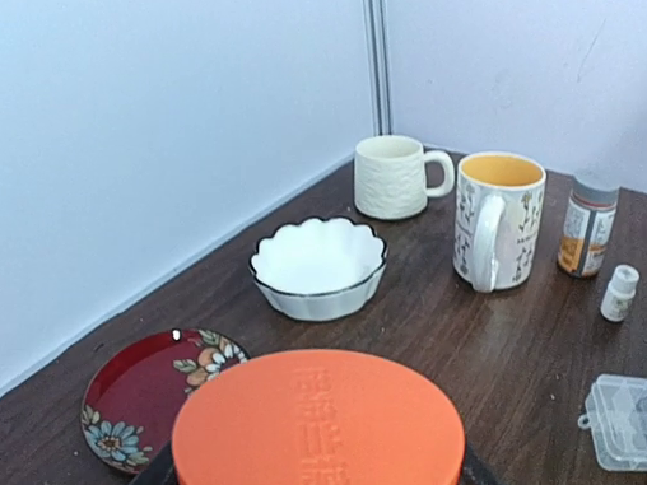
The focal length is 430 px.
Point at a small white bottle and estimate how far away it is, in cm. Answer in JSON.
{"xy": [620, 293], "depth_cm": 32.8}
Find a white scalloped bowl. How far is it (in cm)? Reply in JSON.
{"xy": [320, 267], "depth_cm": 46.9}
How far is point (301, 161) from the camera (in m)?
0.697
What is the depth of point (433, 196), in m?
0.598
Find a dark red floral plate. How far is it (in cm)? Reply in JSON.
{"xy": [136, 395], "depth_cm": 33.7}
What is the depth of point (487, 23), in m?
0.642
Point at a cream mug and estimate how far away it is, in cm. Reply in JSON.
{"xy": [496, 200], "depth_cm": 35.1}
